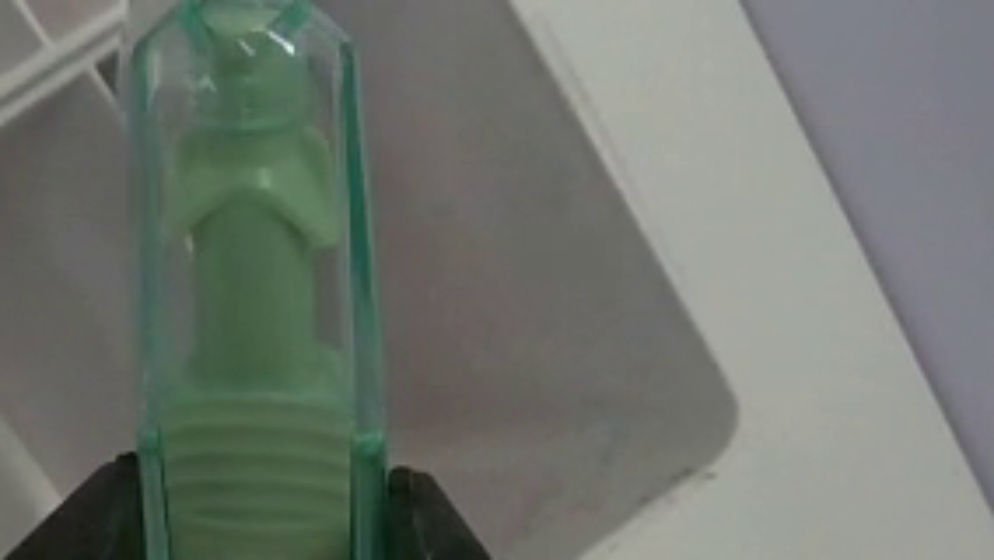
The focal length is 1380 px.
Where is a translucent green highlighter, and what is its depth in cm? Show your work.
Location: (260, 316)
Edges: (144, 380), (378, 369)
Apparent span = √((378 − 144)² + (380 − 369)²) = 234 px
True span ≈ 2.3 cm
Depth = focal length × true span ÷ apparent span = 1380 × 2.3 ÷ 234 = 13.6 cm
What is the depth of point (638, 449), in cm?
20.6
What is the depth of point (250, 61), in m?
0.12
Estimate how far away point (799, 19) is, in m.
0.40
